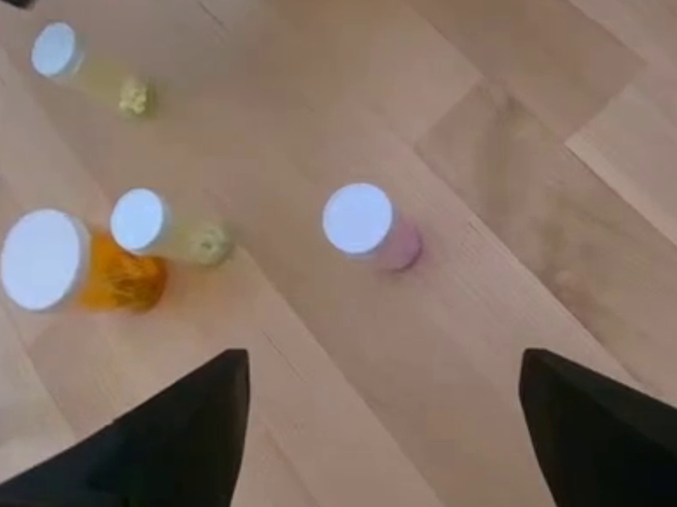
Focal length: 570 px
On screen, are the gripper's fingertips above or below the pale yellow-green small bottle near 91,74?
In the photo, the gripper's fingertips are below the pale yellow-green small bottle near 91,74.
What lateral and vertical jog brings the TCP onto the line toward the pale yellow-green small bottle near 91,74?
About 132 millimeters to the left and 51 millimeters up.
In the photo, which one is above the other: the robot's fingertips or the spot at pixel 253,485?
In the photo, the robot's fingertips are above the spot at pixel 253,485.
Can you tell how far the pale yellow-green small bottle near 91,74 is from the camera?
Roughly 278 millimeters.
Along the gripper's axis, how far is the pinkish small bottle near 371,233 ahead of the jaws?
Roughly 98 millimeters.
